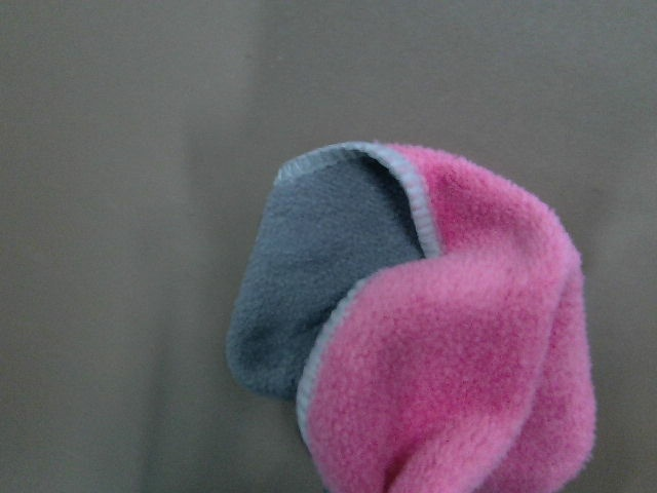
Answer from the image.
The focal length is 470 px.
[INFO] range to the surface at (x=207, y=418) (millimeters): 206
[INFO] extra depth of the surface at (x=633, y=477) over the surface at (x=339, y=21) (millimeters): 31
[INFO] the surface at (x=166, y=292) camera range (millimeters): 187
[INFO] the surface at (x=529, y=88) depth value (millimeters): 134
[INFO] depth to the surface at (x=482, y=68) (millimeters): 134
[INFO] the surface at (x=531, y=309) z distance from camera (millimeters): 118
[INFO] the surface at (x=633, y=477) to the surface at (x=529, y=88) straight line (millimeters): 142
